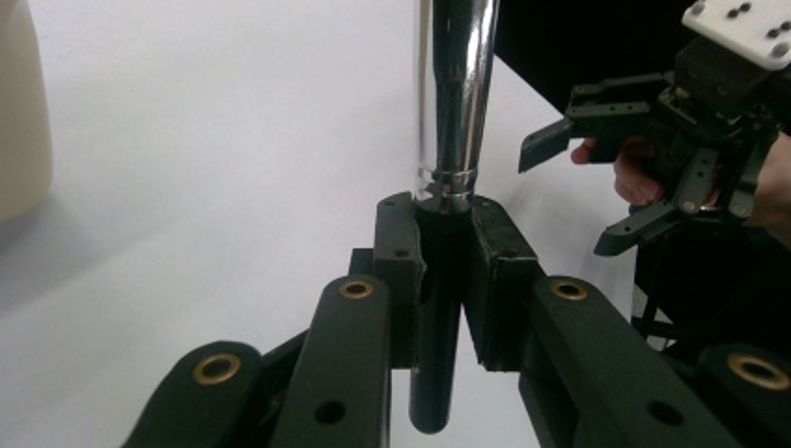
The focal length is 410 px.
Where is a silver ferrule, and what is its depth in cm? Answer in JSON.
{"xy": [457, 23], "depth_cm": 7.4}
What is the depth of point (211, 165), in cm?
21.2
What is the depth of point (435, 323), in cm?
10.1
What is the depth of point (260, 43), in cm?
28.5
